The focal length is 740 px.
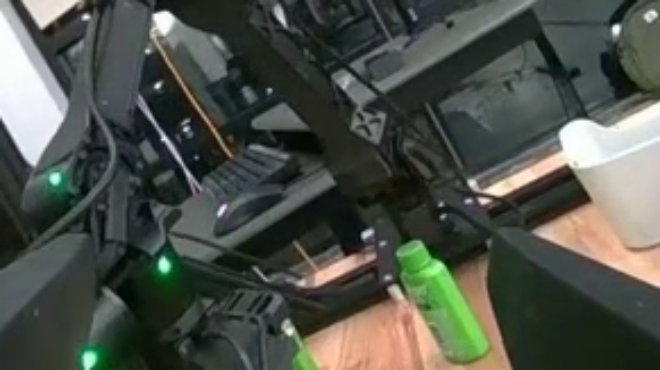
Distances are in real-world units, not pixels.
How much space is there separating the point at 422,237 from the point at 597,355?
67.8 centimetres

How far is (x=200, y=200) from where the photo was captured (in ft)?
4.46

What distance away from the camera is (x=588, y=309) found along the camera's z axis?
8.7 centimetres

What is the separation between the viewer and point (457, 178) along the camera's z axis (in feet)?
2.63

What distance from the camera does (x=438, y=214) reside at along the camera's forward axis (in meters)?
0.77

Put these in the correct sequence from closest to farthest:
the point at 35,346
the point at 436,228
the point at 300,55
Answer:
the point at 35,346 → the point at 300,55 → the point at 436,228

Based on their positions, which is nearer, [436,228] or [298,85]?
[298,85]

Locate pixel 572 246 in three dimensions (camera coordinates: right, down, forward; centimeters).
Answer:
(20.6, 5.1, 67.4)

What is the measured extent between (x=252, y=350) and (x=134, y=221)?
0.12 metres

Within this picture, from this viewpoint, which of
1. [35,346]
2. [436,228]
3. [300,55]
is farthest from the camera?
[436,228]

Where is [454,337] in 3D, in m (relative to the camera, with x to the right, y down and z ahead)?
(0.091, 0.113, 0.579)

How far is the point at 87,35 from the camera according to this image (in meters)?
0.54

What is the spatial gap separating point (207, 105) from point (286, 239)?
7.995 ft

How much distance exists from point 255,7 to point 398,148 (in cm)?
19.9

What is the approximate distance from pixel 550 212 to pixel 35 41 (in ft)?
10.86

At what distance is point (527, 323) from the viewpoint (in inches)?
3.97

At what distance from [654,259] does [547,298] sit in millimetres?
540

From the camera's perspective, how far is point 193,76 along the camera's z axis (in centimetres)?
345.9

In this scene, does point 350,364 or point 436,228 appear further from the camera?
point 436,228

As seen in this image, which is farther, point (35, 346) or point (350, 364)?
point (350, 364)

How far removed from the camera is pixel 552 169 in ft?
2.73

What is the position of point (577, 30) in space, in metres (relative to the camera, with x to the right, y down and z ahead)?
(1.192, -0.762, 3.736)

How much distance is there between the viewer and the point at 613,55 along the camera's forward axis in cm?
375.2
